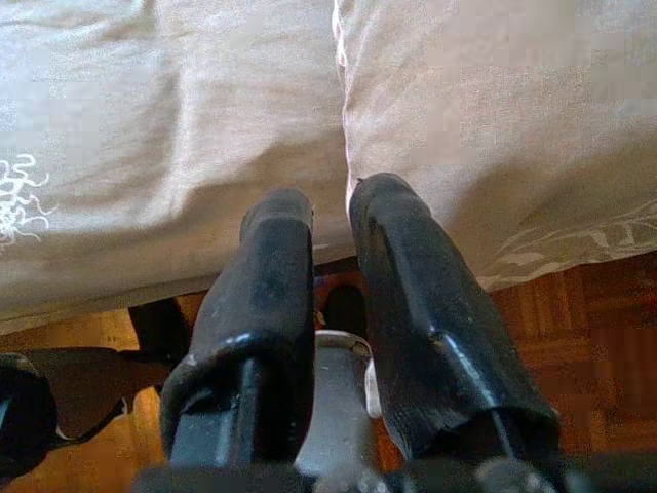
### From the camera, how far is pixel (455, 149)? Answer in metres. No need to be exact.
0.14 m

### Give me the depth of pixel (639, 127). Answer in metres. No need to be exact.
0.13 m

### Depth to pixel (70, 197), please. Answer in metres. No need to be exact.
0.26 m

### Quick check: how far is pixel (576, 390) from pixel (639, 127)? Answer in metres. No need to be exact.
0.74 m

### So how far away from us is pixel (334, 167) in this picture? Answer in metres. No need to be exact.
0.25 m

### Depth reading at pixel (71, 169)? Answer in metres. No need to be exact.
0.26 m

